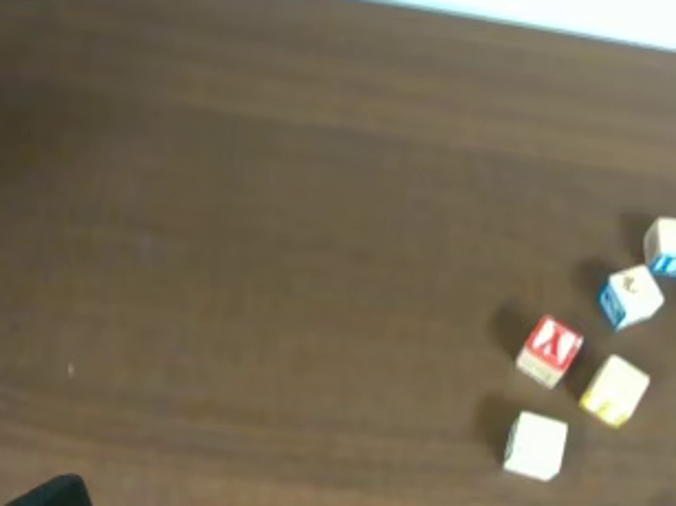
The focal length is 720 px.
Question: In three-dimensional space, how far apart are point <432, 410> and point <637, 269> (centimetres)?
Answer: about 17.6 cm

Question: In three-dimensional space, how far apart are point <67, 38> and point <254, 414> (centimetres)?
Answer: about 36.4 cm

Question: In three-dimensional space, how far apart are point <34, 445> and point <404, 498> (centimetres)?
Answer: about 22.6 cm

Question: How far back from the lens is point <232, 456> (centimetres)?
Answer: about 45.7 cm

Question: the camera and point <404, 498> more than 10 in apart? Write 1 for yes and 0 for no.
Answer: 1

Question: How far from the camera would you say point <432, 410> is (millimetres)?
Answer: about 468 mm

